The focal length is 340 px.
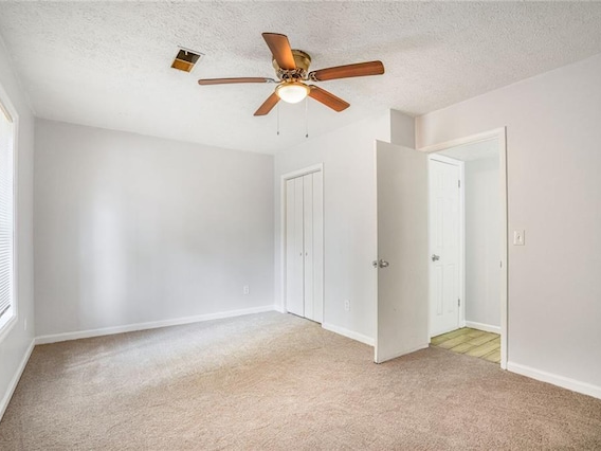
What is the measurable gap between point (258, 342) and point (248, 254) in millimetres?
1606

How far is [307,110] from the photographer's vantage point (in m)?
3.40

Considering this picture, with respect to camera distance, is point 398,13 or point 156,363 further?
point 156,363

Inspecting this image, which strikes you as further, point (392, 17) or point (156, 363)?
point (156, 363)

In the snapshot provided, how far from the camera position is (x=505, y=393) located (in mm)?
2433

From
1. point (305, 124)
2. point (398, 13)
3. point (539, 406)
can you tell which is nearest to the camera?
point (398, 13)

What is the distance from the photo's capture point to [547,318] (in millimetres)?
2569

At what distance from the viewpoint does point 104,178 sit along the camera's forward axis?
4023mm

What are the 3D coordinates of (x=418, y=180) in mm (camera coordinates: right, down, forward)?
(1193, -454, 3410)

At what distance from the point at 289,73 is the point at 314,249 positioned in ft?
8.81

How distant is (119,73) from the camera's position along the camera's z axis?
2.65 metres

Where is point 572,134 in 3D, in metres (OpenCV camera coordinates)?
(2.00, -0.66, 2.45)

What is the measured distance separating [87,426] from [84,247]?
232 cm

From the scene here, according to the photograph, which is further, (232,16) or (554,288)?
(554,288)

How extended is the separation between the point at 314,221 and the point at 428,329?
188 cm

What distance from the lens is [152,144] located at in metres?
4.32

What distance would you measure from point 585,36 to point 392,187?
1.64 meters

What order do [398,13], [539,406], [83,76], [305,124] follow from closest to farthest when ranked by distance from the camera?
[398,13], [539,406], [83,76], [305,124]

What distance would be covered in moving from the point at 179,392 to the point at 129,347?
132 cm

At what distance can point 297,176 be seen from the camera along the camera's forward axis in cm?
481

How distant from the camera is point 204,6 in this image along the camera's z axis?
1.87 m

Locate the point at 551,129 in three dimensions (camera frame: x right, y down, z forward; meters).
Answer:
(1.92, -0.73, 2.56)

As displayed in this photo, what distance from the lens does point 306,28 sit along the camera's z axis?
204 cm
